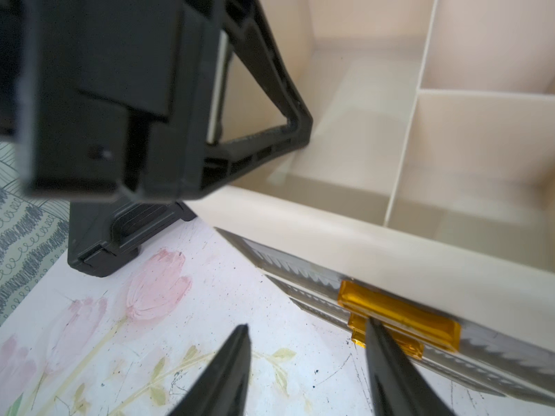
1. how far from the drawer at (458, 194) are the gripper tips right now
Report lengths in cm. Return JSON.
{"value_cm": 8}
